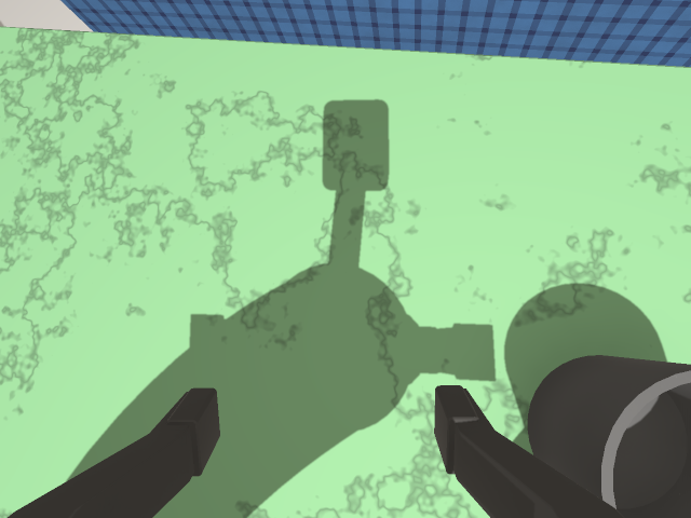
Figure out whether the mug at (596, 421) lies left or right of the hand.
Right.
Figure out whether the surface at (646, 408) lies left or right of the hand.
Right.
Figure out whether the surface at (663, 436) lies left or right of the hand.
Right.
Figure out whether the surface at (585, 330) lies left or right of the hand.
Right.
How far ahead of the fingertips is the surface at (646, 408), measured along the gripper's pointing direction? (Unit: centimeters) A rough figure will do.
About 3cm.
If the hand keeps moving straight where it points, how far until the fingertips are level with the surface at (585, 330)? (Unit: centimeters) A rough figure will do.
About 5cm.
